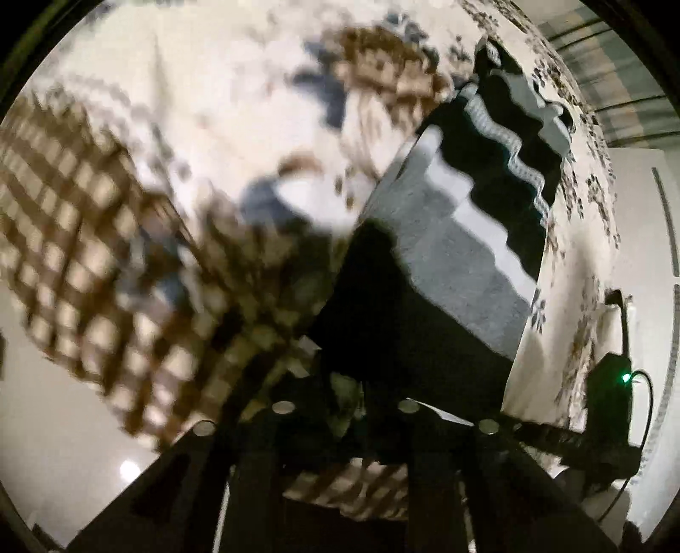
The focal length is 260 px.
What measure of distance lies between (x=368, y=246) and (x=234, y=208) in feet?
0.247

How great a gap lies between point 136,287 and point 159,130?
3.35 inches

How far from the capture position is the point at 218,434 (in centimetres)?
6.5

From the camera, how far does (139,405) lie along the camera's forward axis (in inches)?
3.81

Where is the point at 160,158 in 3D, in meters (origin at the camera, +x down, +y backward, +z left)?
(-0.066, -0.096, 0.097)

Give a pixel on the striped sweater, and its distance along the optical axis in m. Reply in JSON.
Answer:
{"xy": [459, 255], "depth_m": 0.170}

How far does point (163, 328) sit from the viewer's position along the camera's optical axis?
10.4 cm

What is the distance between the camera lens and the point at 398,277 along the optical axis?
5.98 inches

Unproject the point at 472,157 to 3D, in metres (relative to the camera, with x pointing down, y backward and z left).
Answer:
(-0.108, -0.177, -0.104)

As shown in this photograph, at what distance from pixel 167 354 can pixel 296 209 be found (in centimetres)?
10.0

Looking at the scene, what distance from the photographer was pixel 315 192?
0.129 meters

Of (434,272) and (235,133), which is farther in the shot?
(434,272)

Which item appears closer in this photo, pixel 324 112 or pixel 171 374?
pixel 171 374

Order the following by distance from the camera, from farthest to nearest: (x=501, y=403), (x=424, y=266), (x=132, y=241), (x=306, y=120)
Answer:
(x=501, y=403)
(x=424, y=266)
(x=306, y=120)
(x=132, y=241)

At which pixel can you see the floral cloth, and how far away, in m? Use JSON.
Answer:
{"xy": [238, 85], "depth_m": 0.103}

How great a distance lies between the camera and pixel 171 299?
4.15 inches

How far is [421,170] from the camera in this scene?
157 millimetres

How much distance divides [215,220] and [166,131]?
0.207 feet

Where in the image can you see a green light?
(626,378)

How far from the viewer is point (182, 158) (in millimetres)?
100
